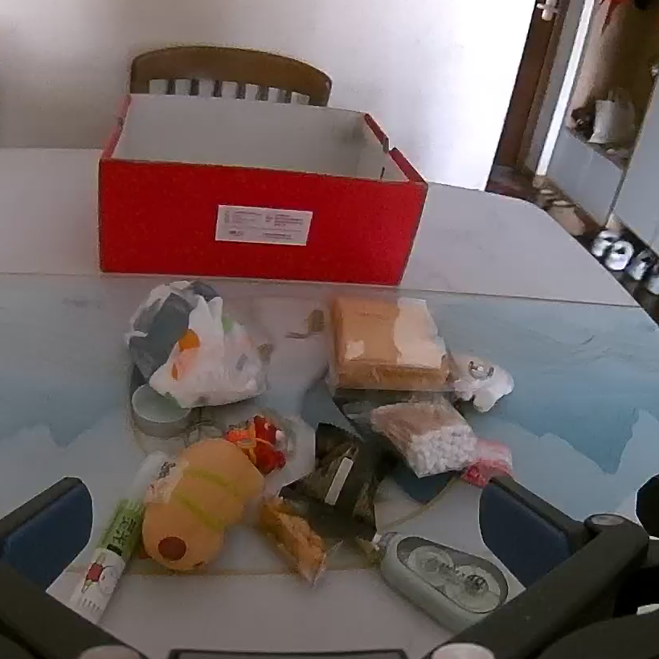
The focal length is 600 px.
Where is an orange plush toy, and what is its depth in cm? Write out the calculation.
Pixel: (198, 508)
Opposite edges: (162, 479), (229, 530)
Span in pixels = √((229 - 162)² + (530 - 479)²) = 84 px
Physical span ≈ 4.3 cm
Distance from the camera = focal length × physical span / span in pixels = 600 × 4.3 / 84 = 30.7 cm
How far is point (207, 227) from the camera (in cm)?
50.1
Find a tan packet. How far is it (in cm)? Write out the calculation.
Pixel: (386, 342)
Opposite edges: (331, 341), (443, 347)
Span in pixels = √((443 - 331)² + (347 - 341)²) = 112 px
Physical span ≈ 8.8 cm
Distance from the camera = focal length × physical span / span in pixels = 600 × 8.8 / 112 = 47.1 cm
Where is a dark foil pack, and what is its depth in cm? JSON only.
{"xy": [338, 480], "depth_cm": 33.0}
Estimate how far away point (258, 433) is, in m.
0.381
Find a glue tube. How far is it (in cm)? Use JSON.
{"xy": [109, 552], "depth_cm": 28.5}
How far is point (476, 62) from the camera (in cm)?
132.6
